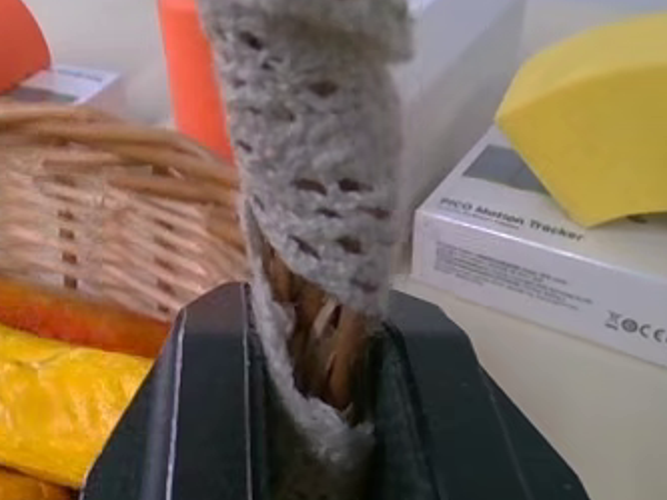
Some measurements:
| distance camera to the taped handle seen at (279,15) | 6.2 cm. |
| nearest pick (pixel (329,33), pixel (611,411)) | Pixel (329,33). |
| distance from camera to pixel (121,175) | 21.1 cm. |
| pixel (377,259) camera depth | 6.8 cm. |
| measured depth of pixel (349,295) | 6.8 cm. |
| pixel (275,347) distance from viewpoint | 6.9 cm. |
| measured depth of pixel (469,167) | 32.2 cm. |
